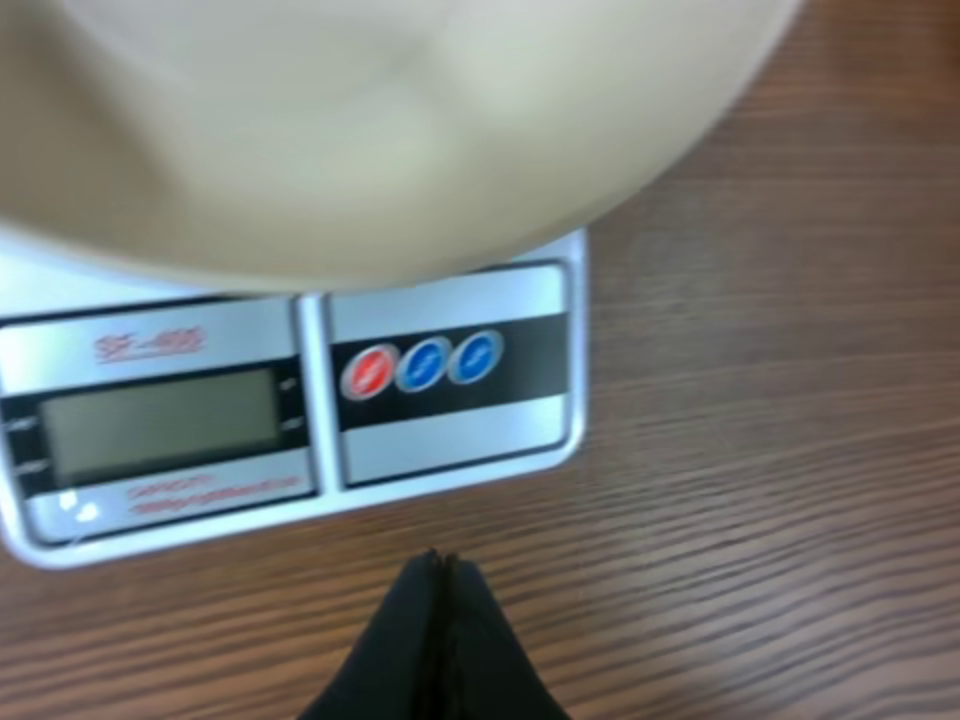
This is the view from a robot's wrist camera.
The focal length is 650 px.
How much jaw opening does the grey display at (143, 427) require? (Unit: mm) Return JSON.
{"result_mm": 19}
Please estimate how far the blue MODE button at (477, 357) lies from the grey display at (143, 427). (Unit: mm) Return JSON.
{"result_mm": 84}
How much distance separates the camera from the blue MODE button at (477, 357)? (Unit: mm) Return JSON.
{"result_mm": 174}
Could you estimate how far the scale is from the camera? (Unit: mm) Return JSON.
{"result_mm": 155}
